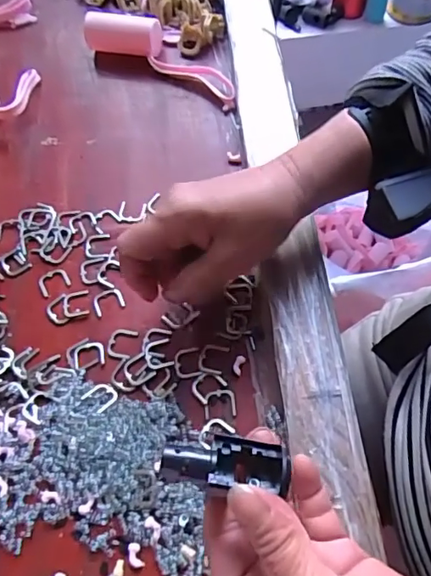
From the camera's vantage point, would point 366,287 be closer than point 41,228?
No

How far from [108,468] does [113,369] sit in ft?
0.195

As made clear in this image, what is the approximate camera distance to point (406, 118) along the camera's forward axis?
0.294 m

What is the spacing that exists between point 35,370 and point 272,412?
0.150m

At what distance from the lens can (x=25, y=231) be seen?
0.387 metres

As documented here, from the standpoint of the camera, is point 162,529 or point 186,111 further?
point 186,111

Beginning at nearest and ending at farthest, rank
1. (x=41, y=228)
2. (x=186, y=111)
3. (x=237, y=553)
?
(x=237, y=553)
(x=41, y=228)
(x=186, y=111)

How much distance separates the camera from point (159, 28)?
45.1 centimetres

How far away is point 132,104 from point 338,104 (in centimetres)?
102.9

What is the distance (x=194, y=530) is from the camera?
0.286 metres

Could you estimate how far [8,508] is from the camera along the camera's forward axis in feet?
0.993

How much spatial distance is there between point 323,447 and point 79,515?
0.138 meters

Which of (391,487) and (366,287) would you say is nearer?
(391,487)

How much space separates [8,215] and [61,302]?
0.088 meters

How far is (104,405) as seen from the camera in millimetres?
318

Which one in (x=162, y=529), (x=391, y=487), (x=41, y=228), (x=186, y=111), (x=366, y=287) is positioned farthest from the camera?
(x=366, y=287)

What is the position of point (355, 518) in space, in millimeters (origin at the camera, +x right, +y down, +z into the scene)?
(74, 119, 268)

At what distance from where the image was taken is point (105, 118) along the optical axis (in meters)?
0.434

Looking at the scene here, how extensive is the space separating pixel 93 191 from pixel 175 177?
0.062 m

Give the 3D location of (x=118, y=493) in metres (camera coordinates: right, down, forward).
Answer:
(-0.052, 0.112, 0.298)

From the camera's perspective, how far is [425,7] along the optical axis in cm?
109.5

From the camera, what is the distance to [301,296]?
328 mm

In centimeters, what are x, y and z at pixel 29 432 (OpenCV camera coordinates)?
(-10.7, 8.3, 31.9)
